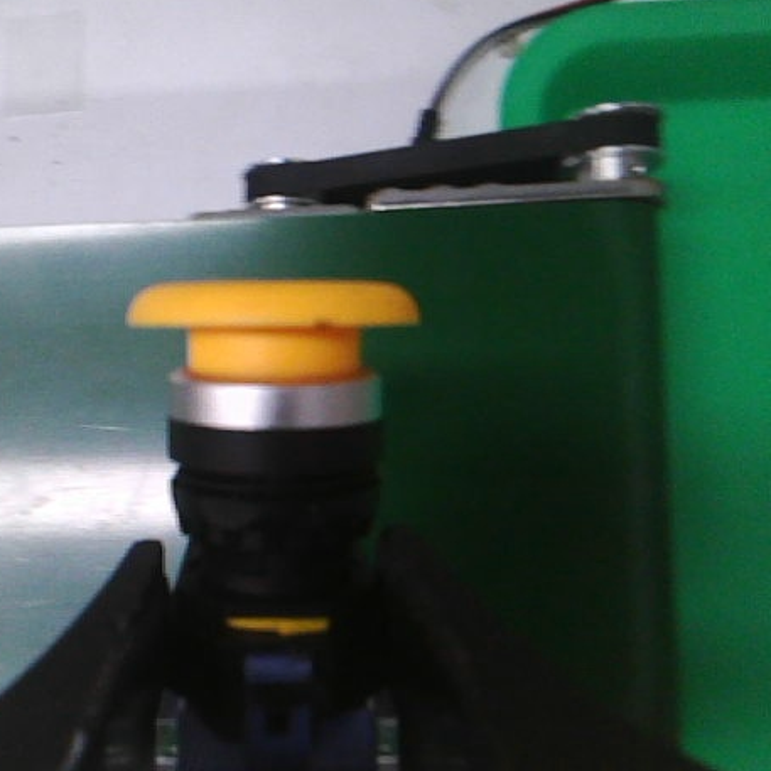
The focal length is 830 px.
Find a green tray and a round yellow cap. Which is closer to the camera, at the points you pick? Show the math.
Green tray: pixel (722, 63), depth ≈ 28.3 cm
Round yellow cap: pixel (284, 333), depth ≈ 9.4 cm
Comparison: 9.4 < 28.3
Closer: round yellow cap
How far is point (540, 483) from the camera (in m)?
0.217
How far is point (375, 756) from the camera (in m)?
0.091
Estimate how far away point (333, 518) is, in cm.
9.5
